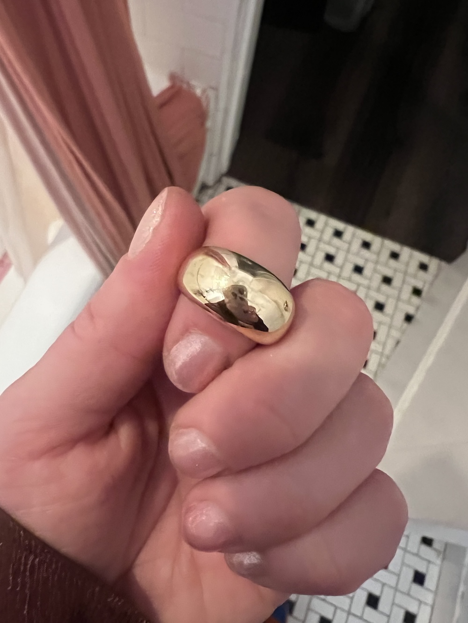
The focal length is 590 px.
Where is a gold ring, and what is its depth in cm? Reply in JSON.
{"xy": [238, 293], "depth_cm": 10.0}
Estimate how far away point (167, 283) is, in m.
0.11
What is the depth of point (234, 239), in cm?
11.4
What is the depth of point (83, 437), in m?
0.12
